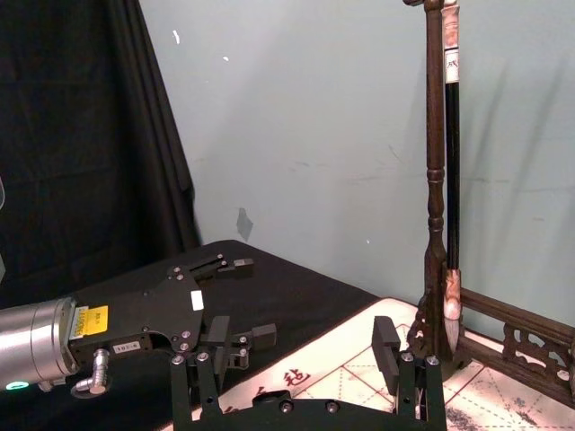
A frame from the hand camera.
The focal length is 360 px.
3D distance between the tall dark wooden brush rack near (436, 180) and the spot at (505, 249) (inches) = 5.7
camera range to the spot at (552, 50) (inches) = 10.7
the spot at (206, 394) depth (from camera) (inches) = 4.8
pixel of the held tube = Not visible
